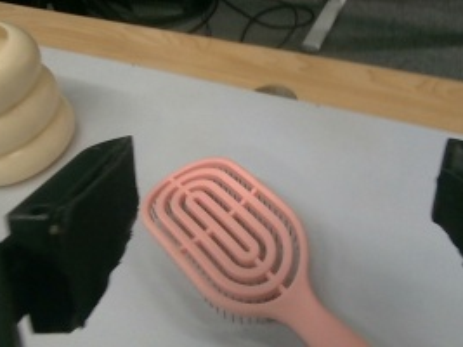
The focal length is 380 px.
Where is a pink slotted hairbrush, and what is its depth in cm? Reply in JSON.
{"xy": [224, 226], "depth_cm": 23.3}
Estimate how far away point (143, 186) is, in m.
0.293
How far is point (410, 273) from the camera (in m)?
0.234
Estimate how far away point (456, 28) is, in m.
1.486
